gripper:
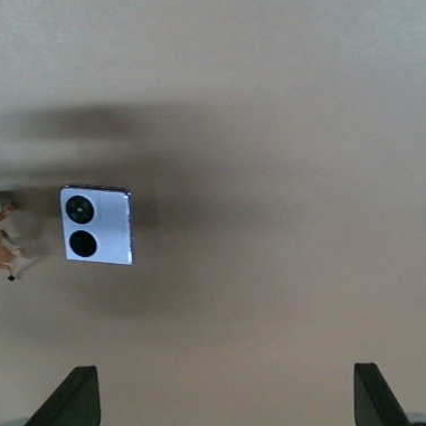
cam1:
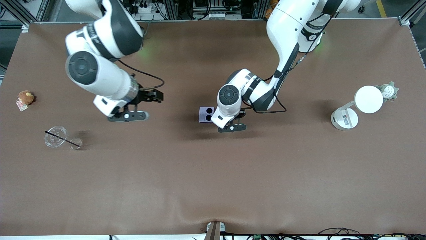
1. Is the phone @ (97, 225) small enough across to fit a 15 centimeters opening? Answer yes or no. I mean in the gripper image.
Yes
